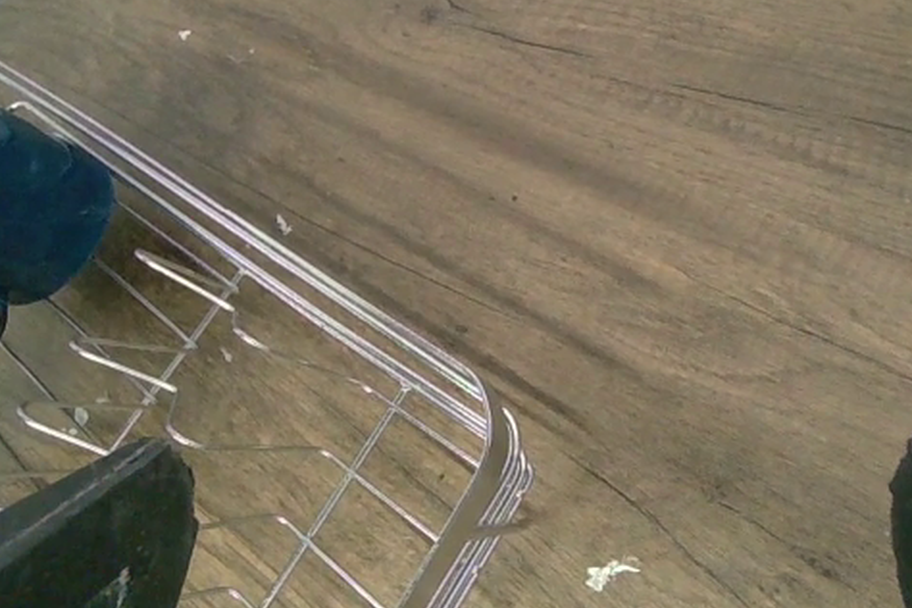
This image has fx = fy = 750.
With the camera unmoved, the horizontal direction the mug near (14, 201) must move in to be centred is right.
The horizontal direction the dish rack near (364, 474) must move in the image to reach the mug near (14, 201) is left.
